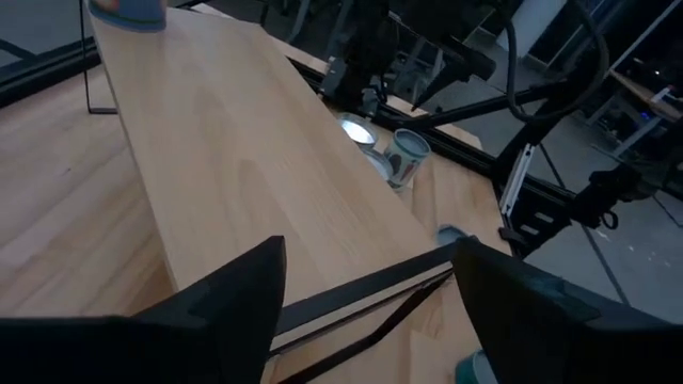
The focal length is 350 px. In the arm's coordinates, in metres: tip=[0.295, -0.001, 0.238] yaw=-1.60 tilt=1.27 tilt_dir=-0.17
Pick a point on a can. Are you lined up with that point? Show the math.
Can: at (131, 19)
Spot straight below the gripper: (289, 373)
Gap right in the image ≈ -0.196 m
Gap up in the image ≈ 0.280 m
Image right, in the arm's axes = (cos(yaw), sin(yaw)) = (cos(-1.60), sin(-1.60)) = (-0.029, -1.000)
Image up, in the arm's axes = (-sin(yaw), cos(yaw)) = (1.000, -0.029)
Move = gap right × image right + gap up × image up = -0.196 × (-0.029, -1.000) + 0.280 × (1.000, -0.029) = (0.286, 0.188) m
Goal = tip + move = (0.295, -0.001) + (0.286, 0.188) = (0.581, 0.187) m
Distance to move = √(0.286² + 0.188²) = 0.342 m
Lined up (within 0.02 m)? 0.342 ≥ 0.02, so no
